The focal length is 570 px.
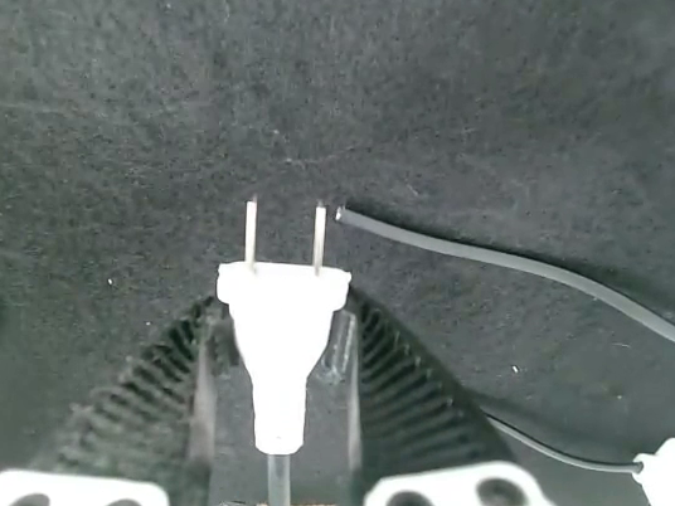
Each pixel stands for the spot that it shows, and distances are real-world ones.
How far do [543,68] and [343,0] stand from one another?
53 mm

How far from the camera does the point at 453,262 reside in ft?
0.594

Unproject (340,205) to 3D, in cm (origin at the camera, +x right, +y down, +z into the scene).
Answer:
(0.1, -1.4, 16.9)

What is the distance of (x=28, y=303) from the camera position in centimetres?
19.4

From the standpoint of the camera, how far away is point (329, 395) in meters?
0.219

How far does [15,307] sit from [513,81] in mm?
175

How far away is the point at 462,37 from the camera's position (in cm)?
14.0

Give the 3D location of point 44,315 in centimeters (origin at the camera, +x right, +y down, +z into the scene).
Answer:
(-10.2, 2.2, 19.6)

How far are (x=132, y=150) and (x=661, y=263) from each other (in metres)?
0.162

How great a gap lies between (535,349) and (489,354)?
16 millimetres

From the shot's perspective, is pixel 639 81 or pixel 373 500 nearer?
pixel 373 500

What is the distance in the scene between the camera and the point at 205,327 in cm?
11.5

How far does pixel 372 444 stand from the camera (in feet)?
0.291

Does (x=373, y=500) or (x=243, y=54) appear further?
(x=243, y=54)

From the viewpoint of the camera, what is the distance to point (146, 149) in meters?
0.159

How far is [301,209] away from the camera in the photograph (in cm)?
17.0

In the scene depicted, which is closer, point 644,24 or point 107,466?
point 107,466
